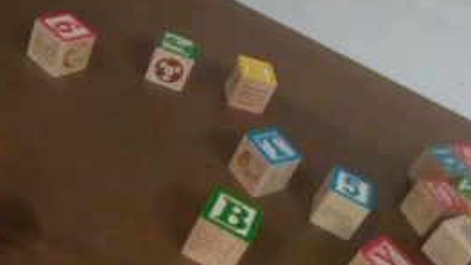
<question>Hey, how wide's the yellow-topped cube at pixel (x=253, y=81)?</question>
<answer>around 3.5 cm</answer>
